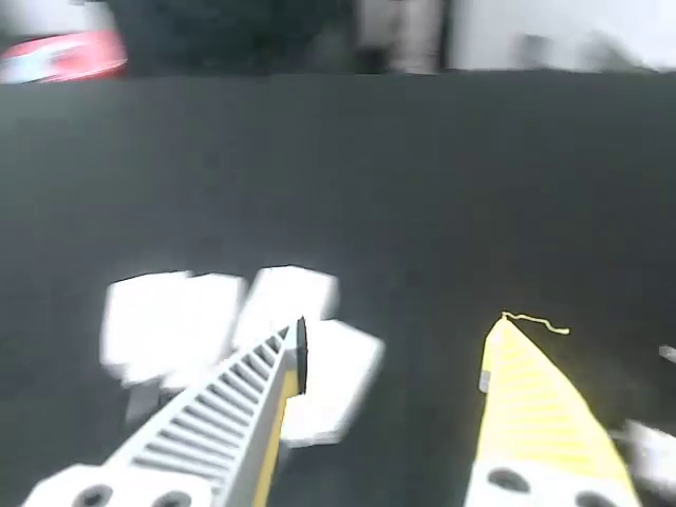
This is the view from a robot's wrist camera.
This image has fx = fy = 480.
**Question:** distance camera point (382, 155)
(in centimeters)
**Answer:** From where the picture was taken, point (382, 155) is about 35.3 cm away.

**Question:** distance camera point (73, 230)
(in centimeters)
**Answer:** From where the picture was taken, point (73, 230) is about 30.4 cm away.

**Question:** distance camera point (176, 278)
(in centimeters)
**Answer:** From where the picture was taken, point (176, 278) is about 25.9 cm away.

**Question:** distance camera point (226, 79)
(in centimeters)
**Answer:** From where the picture was taken, point (226, 79) is about 42.9 cm away.

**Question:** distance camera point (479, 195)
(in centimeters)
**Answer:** From where the picture was taken, point (479, 195) is about 32.1 cm away.

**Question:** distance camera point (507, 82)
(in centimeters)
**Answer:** From where the picture was taken, point (507, 82) is about 41.8 cm away.

